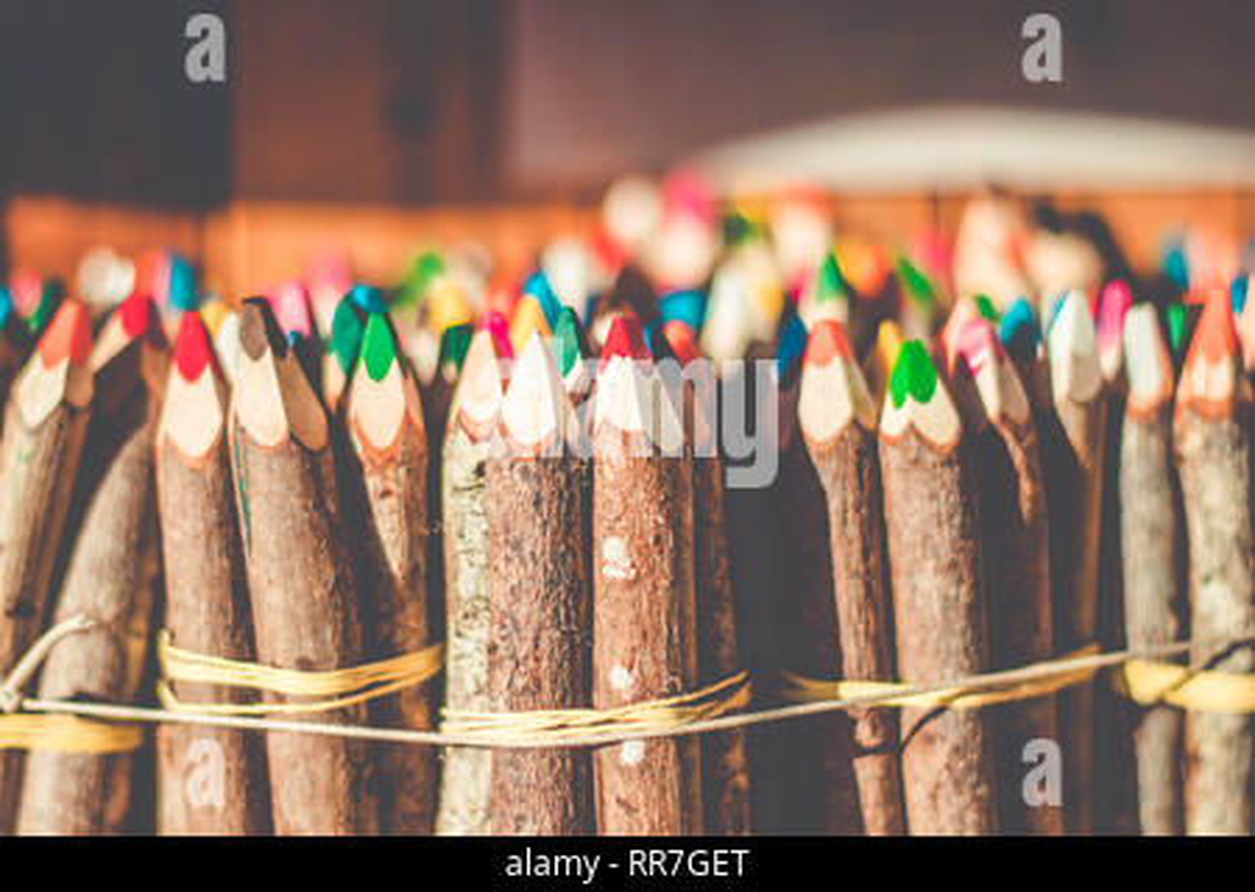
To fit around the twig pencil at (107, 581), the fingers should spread 1.0cm.
